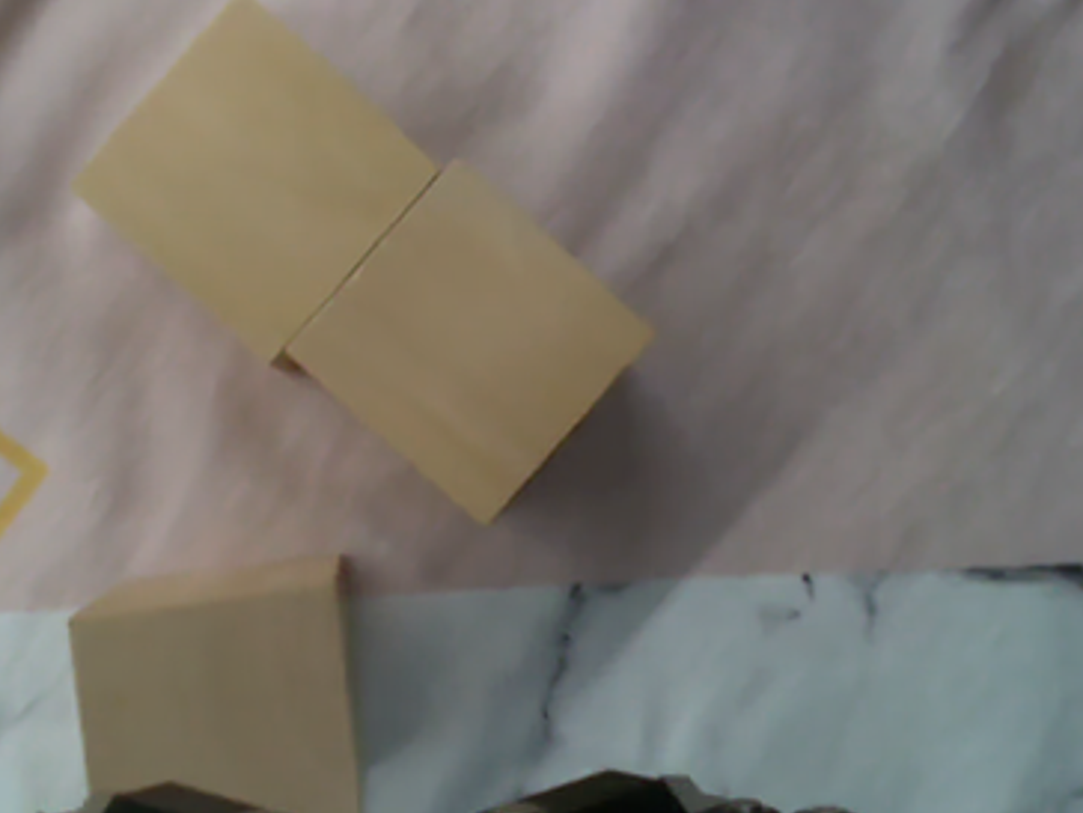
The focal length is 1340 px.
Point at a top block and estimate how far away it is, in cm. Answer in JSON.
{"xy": [257, 174], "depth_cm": 29.9}
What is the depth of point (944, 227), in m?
0.360
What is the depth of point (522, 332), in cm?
29.9
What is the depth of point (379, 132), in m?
0.300
